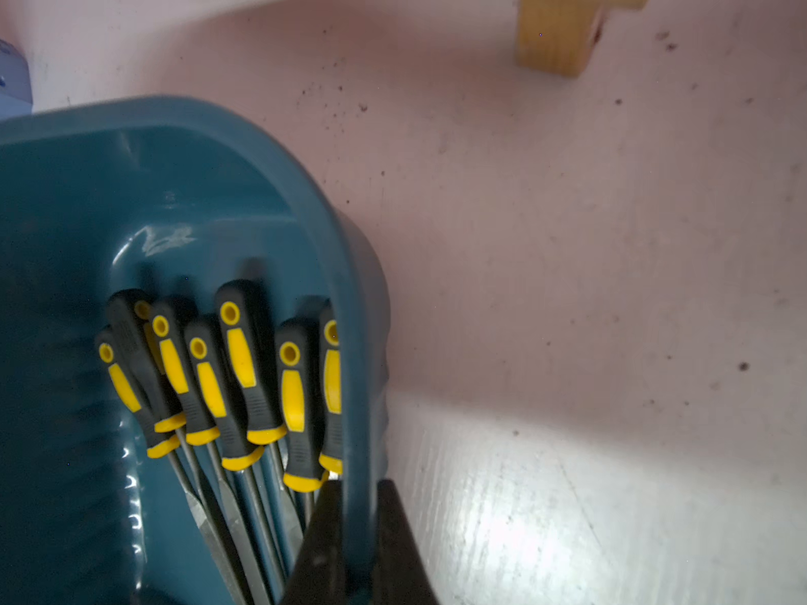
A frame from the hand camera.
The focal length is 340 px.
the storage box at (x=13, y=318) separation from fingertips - 171 mm.
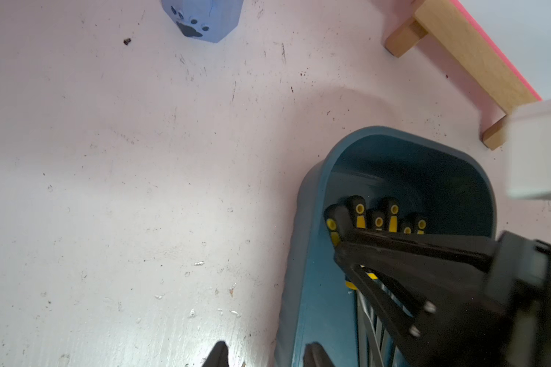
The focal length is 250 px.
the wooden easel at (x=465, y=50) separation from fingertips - 268 mm.
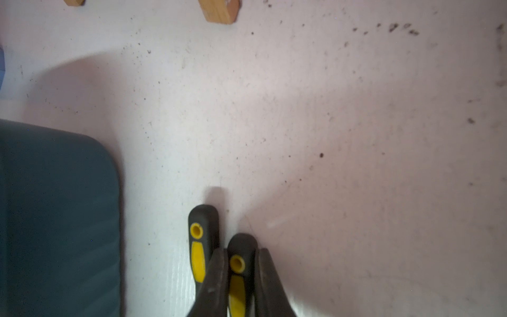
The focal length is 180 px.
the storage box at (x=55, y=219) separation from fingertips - 107 mm.
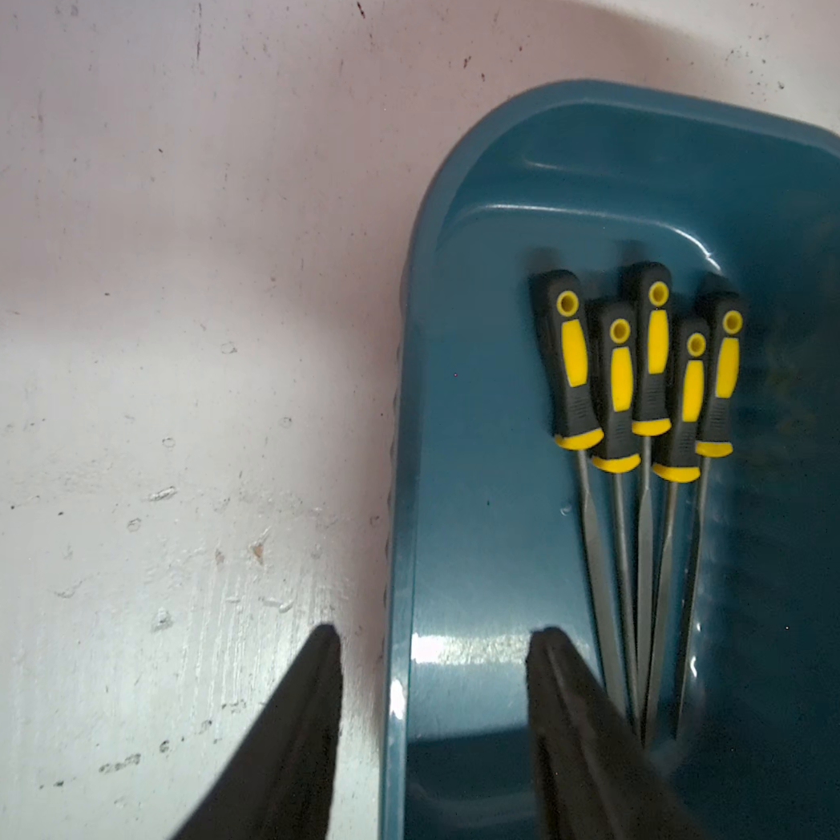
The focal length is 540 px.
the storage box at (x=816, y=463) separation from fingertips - 164 mm.
